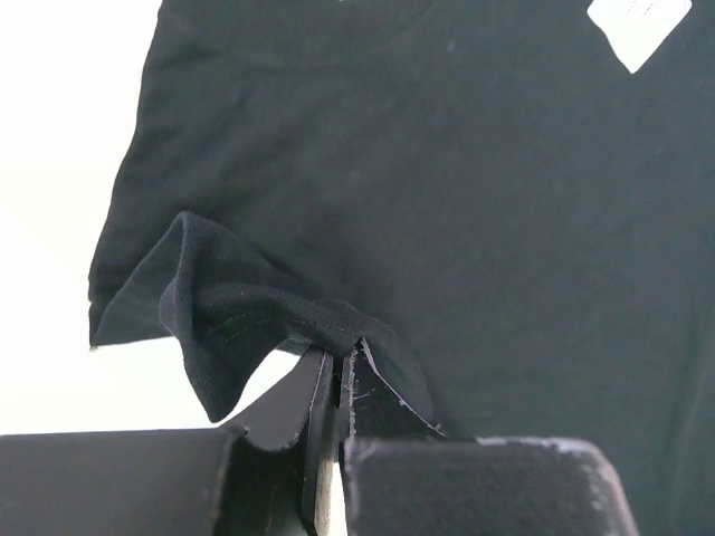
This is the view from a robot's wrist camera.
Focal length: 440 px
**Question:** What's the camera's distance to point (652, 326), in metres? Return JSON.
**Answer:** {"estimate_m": 0.310}

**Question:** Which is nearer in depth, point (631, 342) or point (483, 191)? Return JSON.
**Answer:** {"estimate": "point (483, 191)"}

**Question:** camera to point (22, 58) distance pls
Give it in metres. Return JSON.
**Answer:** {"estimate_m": 0.202}

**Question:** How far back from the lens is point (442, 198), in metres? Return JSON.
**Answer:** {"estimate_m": 0.258}

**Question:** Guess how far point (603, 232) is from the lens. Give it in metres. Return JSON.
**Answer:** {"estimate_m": 0.285}

